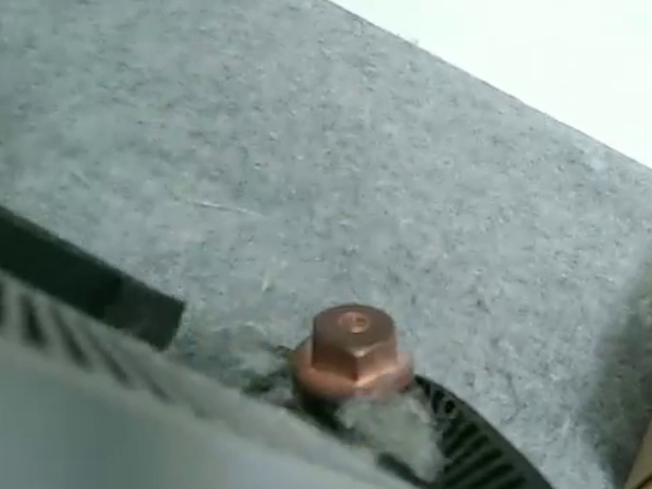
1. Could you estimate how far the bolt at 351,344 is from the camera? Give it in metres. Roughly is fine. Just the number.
0.10
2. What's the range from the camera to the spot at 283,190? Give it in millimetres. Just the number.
320
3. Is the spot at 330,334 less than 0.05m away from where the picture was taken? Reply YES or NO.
NO
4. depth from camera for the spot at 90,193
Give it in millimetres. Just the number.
290
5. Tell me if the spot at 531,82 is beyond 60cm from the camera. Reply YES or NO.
NO
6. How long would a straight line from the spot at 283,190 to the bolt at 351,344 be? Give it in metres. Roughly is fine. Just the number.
0.23
